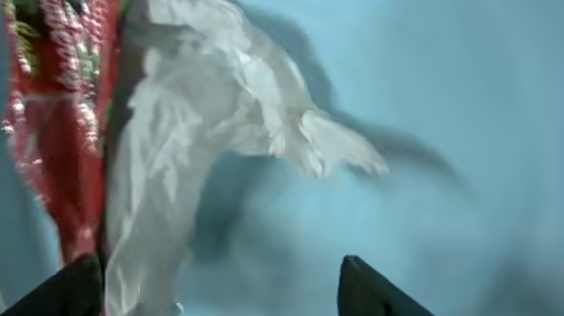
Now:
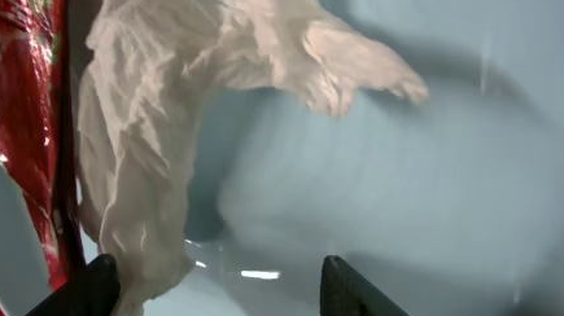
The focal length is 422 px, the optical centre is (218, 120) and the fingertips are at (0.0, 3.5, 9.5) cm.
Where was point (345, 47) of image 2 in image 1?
[330, 132]
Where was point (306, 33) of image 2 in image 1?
[301, 119]
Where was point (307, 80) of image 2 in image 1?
[300, 154]
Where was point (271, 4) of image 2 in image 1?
[278, 95]
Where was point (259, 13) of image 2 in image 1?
[269, 100]
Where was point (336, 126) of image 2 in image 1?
[319, 191]
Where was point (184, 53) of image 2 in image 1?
[208, 121]
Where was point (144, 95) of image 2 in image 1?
[173, 148]
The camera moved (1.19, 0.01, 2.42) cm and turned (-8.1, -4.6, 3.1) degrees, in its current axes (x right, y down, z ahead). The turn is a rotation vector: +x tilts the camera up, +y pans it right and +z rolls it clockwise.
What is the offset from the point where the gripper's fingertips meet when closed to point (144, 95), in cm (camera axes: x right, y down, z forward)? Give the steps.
Match in image 1: (173, 148)
Lens distortion: small
Corrected for the turn = (173, 148) rotated by (8.1, 4.6, -3.1) degrees = (207, 90)
Disparity in x = 207 - 144 = 63 px
Pixels from centre = 207 - 218 = -11 px
Depth = (focal length * move right - pixels from centre * move ahead) / disparity = (422 * 1.19 - (-11) * 2.42) / 63 = (502.18 - (-26.62)) / 63 = 528.8 / 63 = 8.4 cm
Right of the camera = (x - centre x) * depth / focal length = (144 - 218) * 8.4 / 422 = -1.5 cm
Down from the camera = (y - centre y) * depth / focal length = (95 - 120) * 8.4 / 422 = -0.5 cm
From the fingertips = (right, down, depth) - fingertips = (-1.5, -0.5, 8.4) - (0.0, 3.5, 9.5) = (-1.5, -4.0, -1.1) cm
Between the fingers? no
